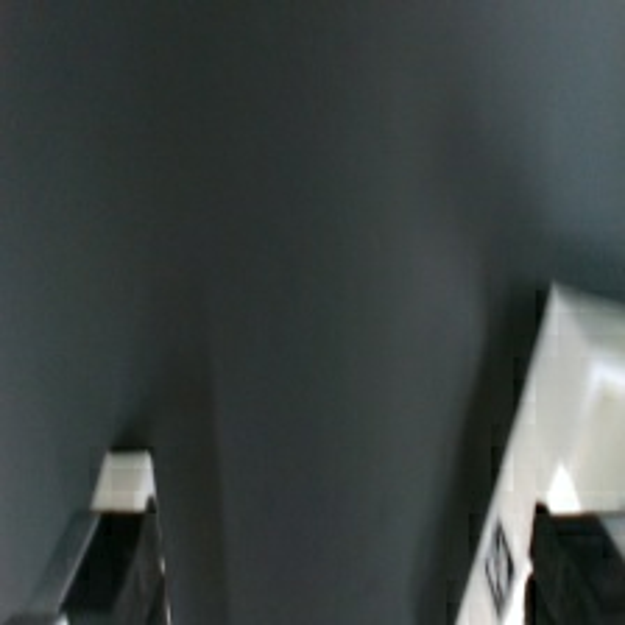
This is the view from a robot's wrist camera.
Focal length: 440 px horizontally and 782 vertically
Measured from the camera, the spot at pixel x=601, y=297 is 0.209m away.
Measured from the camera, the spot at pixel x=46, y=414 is 0.209m away.
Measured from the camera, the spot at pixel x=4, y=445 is 0.212m away.
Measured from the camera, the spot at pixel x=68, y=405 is 0.208m away.
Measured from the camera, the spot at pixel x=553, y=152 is 0.188m away.
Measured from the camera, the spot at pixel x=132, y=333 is 0.200m away.
